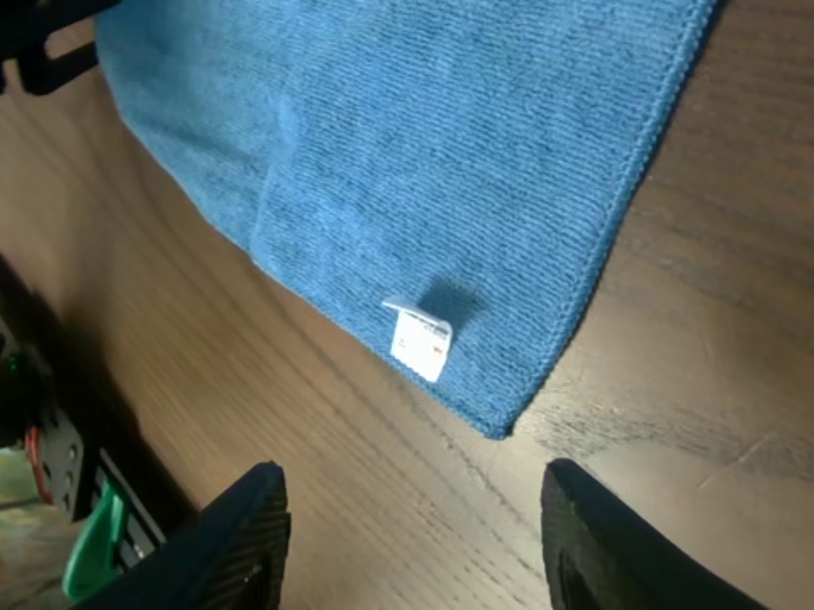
**How far back from the lens is the cloth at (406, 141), in centimetres?**
19.1 centimetres

**Depth to the small white tag, please. Use centimetres.**
18.8 centimetres

**Looking through the wrist camera, do I go up or down to face the cloth head-on?**
up

